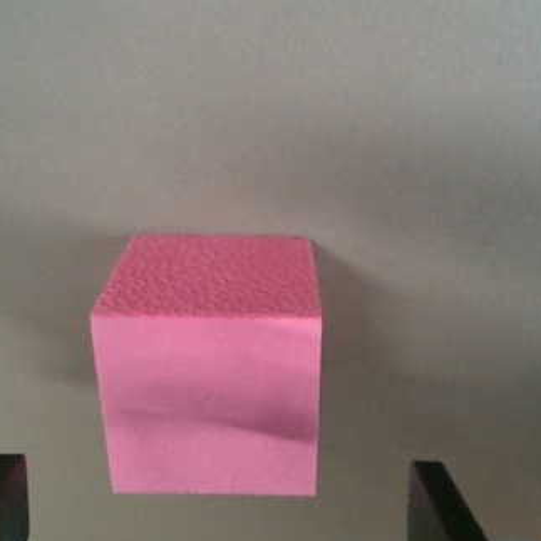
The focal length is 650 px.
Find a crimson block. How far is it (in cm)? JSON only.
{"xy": [208, 365], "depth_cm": 17.2}
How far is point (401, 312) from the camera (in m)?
0.231
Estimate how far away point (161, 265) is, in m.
0.197
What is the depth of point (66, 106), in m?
0.205
